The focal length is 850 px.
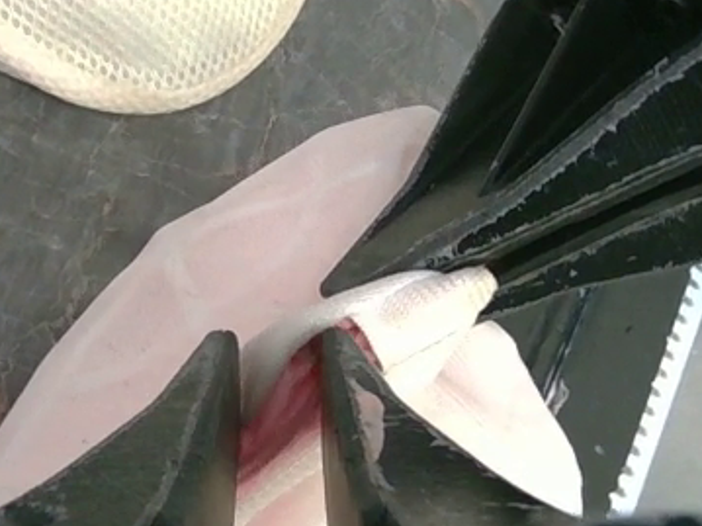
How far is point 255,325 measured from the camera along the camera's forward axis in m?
0.174

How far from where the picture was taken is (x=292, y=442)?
141 millimetres

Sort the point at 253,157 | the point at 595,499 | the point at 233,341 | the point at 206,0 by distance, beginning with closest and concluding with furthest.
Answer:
the point at 233,341
the point at 206,0
the point at 253,157
the point at 595,499

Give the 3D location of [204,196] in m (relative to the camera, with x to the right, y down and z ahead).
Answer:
(-0.062, -0.028, 0.348)

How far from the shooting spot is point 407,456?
9.0cm

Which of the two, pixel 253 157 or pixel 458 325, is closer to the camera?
pixel 458 325

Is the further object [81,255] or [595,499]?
[595,499]

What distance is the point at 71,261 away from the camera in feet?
1.045

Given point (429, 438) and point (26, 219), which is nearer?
point (429, 438)

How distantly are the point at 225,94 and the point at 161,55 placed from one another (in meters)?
0.053

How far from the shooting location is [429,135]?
0.573 ft

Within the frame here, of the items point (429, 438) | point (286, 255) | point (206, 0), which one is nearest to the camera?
point (429, 438)

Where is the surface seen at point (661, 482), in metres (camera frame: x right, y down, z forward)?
(0.148, 0.105, 0.419)

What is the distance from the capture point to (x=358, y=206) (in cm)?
18.0

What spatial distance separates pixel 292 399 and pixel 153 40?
8.19 inches

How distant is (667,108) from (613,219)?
21 mm

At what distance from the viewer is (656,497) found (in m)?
0.415

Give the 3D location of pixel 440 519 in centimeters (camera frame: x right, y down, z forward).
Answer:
(0.7, 2.2, 7.2)

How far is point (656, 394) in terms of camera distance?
429 millimetres

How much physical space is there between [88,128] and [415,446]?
274 millimetres

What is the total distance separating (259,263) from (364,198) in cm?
2.7

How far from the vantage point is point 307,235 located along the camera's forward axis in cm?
18.1

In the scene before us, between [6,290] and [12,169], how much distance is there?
0.155ft
